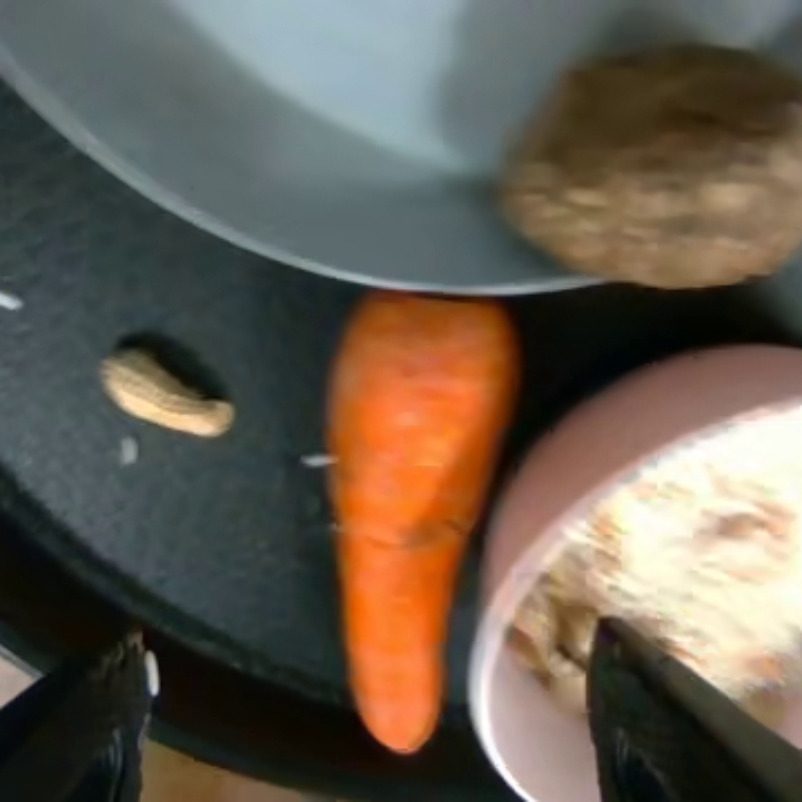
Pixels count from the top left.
How far does the camera sit from the orange carrot at <406, 526> in cm?
14.2 cm.
lateral delta fingertips to the orange carrot at <406, 526>
In cm, please.
0.7 cm to the right.
